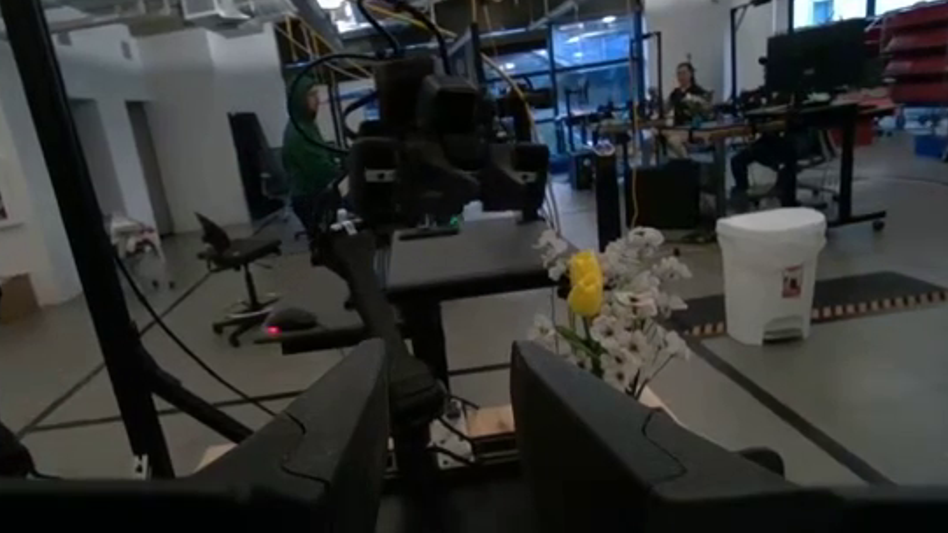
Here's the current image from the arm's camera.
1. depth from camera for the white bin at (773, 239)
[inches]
~101.4 inches
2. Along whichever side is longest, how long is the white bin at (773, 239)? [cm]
~61.9 centimetres
